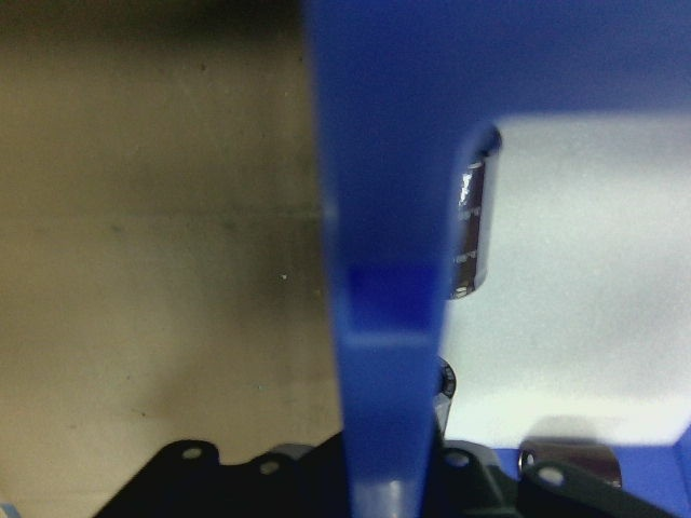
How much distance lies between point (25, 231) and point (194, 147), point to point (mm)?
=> 101 mm
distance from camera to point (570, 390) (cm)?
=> 32.7 cm
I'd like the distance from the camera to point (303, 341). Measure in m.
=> 0.306 m
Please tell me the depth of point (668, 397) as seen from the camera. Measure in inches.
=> 13.1 in
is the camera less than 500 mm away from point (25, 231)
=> yes
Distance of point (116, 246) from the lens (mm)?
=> 264 mm
